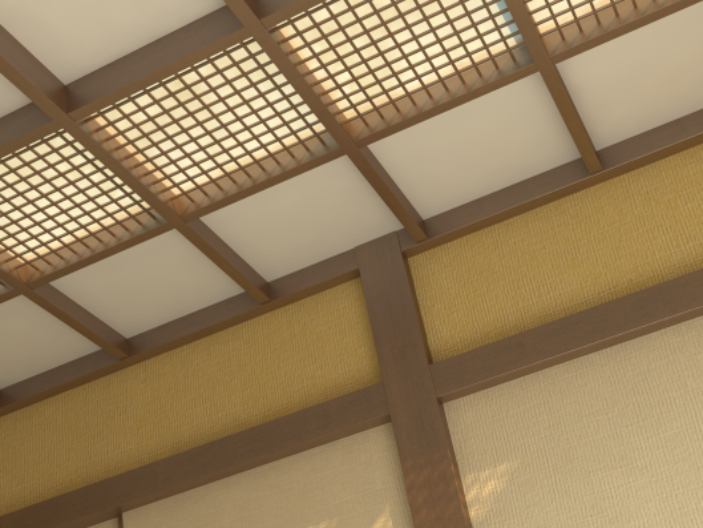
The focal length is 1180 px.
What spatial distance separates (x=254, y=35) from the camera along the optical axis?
12.0 ft

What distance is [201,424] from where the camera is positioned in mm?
4929

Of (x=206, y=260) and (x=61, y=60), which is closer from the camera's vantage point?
(x=61, y=60)

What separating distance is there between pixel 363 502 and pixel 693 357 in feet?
4.26

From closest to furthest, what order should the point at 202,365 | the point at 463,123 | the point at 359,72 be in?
the point at 359,72
the point at 463,123
the point at 202,365

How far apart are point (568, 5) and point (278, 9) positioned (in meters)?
0.99

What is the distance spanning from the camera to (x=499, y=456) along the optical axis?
4338mm

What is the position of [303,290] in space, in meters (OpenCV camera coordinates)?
(-0.20, 0.11, 4.95)

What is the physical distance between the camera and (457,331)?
15.2 feet

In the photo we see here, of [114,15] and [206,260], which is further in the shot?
[206,260]

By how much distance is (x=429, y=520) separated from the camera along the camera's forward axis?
13.9 feet

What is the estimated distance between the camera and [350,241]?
16.0ft

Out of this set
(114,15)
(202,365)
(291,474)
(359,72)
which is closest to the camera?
(114,15)

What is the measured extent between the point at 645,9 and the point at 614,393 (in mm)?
1319

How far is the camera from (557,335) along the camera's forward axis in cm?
438

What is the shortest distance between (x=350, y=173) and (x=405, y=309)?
1.95 feet

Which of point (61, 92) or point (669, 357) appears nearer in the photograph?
point (61, 92)

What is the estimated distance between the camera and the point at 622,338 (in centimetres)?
432

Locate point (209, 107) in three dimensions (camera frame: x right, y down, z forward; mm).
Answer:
(-481, -530, 3971)

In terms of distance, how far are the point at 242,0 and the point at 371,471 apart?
1906mm

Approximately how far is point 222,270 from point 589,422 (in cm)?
153

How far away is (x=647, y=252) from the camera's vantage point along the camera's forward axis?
446cm

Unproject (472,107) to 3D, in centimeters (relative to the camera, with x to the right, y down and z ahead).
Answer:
(43, -56, 430)
